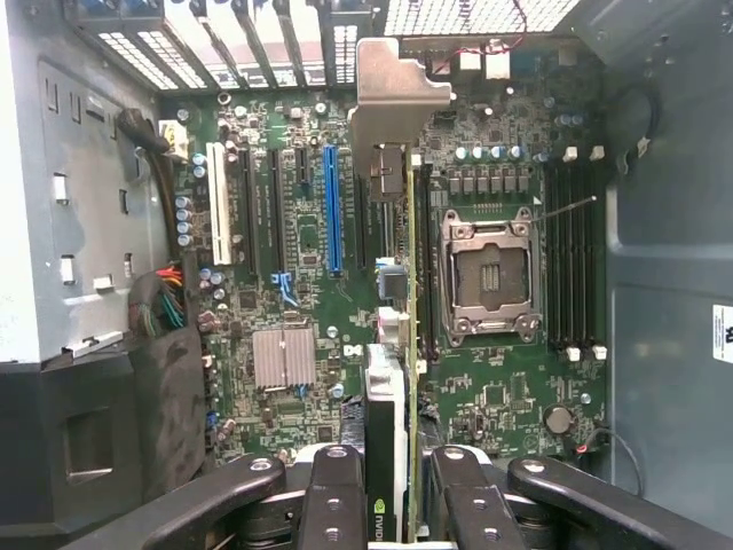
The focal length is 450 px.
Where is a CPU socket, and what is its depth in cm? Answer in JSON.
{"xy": [489, 269], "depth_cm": 33.9}
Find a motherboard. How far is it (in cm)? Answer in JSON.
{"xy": [301, 257], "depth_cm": 33.5}
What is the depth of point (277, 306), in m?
0.336
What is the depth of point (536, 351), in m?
0.347
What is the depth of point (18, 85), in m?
0.187
